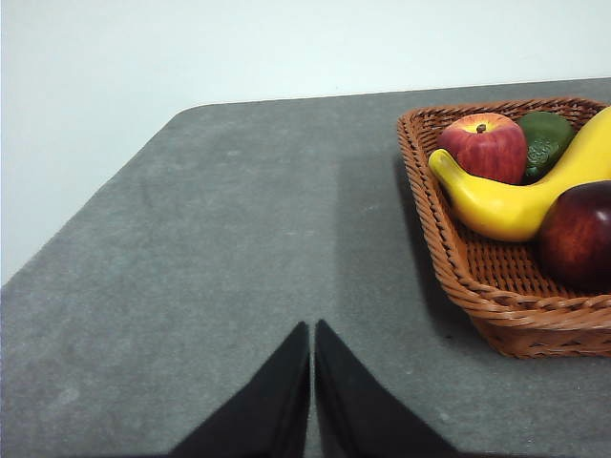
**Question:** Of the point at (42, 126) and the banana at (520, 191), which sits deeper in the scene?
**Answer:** The point at (42, 126)

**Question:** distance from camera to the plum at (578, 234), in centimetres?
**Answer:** 25.2 cm

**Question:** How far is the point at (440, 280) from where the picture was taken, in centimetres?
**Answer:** 22.6 cm

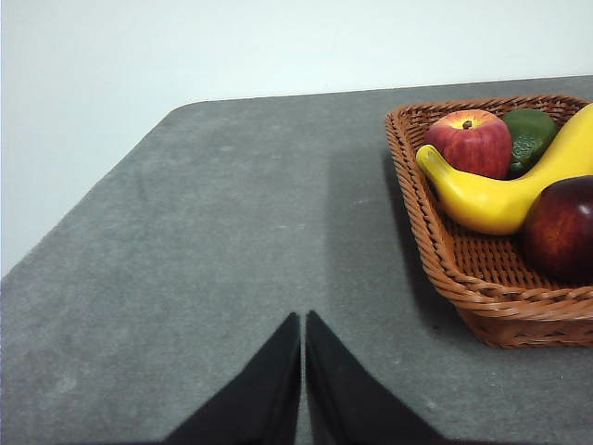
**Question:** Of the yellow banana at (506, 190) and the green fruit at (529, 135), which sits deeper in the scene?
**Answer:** The green fruit

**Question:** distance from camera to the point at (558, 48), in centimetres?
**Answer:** 64.9 cm

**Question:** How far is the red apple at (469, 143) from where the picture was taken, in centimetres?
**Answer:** 32.4 cm

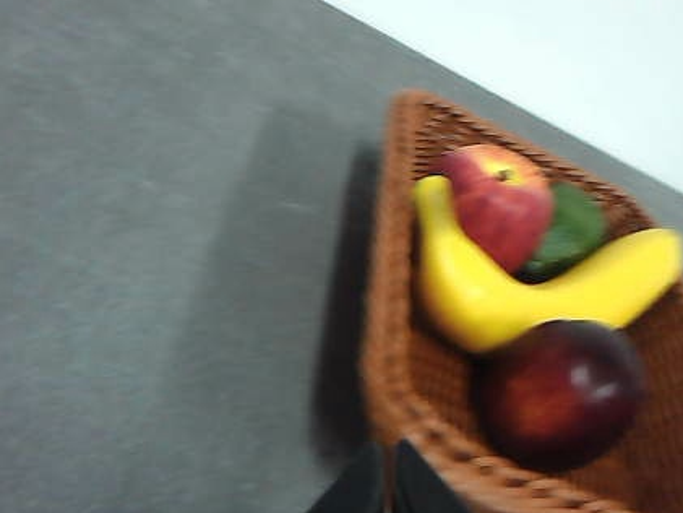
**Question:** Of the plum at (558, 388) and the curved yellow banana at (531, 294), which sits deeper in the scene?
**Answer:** The curved yellow banana

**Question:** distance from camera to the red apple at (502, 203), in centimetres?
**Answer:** 35.5 cm

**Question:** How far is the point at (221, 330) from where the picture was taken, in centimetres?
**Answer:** 30.8 cm

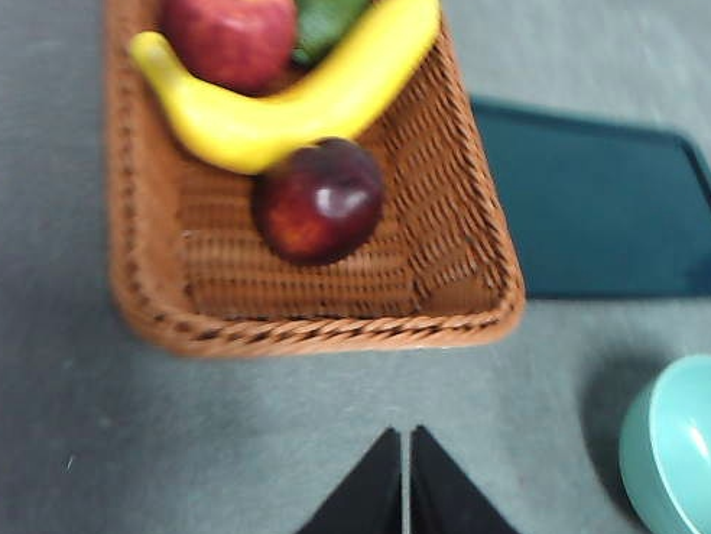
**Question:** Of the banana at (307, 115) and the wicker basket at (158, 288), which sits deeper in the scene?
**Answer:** The banana

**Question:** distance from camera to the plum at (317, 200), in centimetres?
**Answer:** 31.5 cm

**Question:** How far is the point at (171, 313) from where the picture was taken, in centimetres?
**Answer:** 26.5 cm

